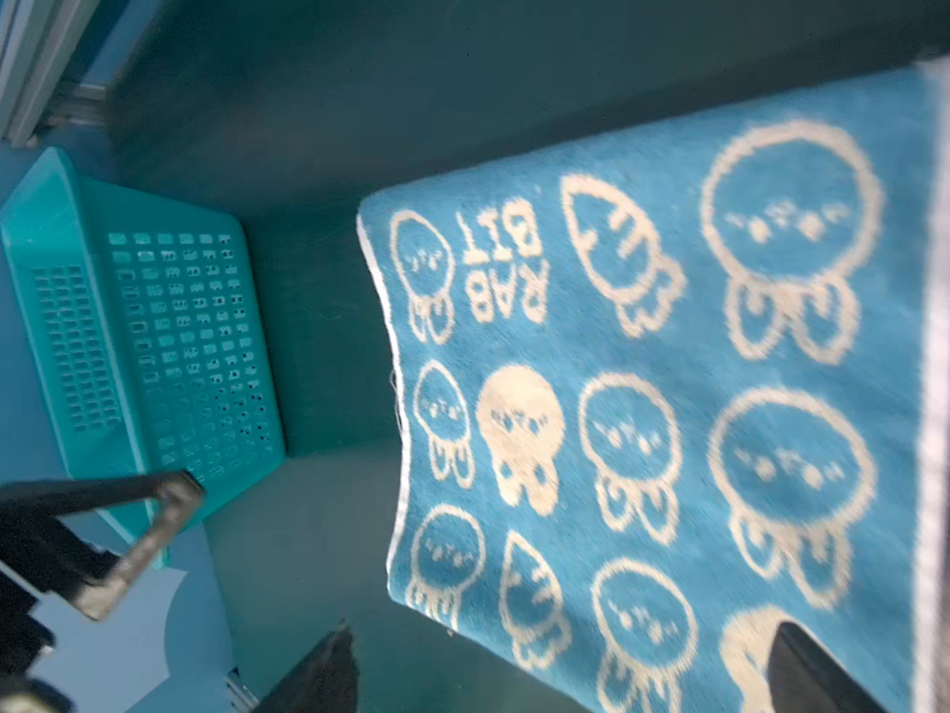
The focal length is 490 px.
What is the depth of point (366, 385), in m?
0.32
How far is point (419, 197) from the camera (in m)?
0.23
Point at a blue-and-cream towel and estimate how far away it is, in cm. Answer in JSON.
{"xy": [672, 303], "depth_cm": 17.6}
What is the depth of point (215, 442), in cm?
36.0
